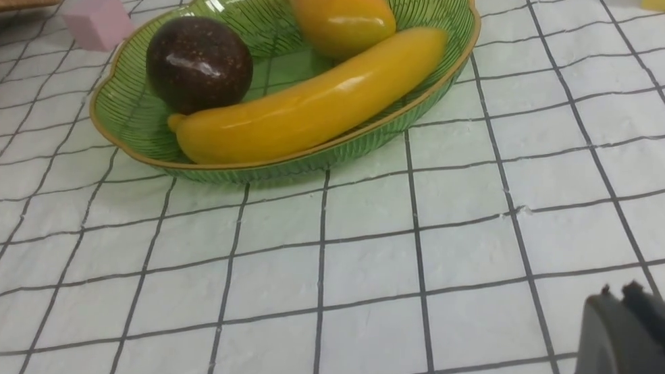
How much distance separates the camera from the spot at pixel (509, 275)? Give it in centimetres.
27.0
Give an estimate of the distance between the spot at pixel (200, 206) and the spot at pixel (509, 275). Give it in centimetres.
18.1
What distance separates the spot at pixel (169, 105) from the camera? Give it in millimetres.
393
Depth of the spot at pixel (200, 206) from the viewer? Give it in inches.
14.1
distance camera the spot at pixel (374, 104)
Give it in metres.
0.355
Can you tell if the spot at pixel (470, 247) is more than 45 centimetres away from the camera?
nope
